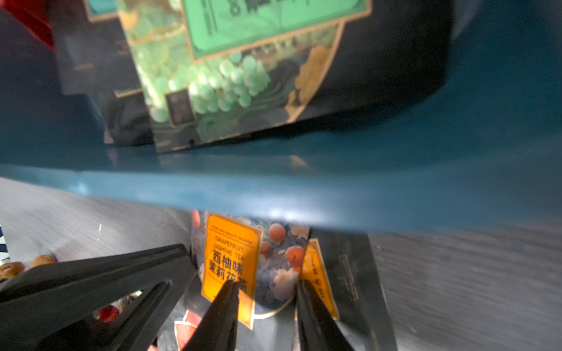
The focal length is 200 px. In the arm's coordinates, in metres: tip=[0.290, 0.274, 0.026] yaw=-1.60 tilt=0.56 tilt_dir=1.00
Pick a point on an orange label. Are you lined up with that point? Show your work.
Orange label: pixel (233, 240)
Spot straight below the gripper: (274, 288)
Gap right in the image ≈ -0.021 m
Gap up in the image ≈ 0.020 m
Image right, in the arm's axes = (cos(yaw), sin(yaw)) = (cos(-1.60), sin(-1.60)) = (-0.029, -1.000)
Image up, in the arm's axes = (-sin(yaw), cos(yaw)) = (1.000, -0.029)
Move = gap right × image right + gap up × image up = -0.021 × (-0.029, -1.000) + 0.020 × (1.000, -0.029) = (0.021, 0.020) m
New position = tip + move = (0.290, 0.274) + (0.021, 0.020) = (0.311, 0.294) m
Distance to move = √(0.021² + 0.020²) = 0.029 m
Lined up (within 0.02 m)? 0.029 ≥ 0.02, so no
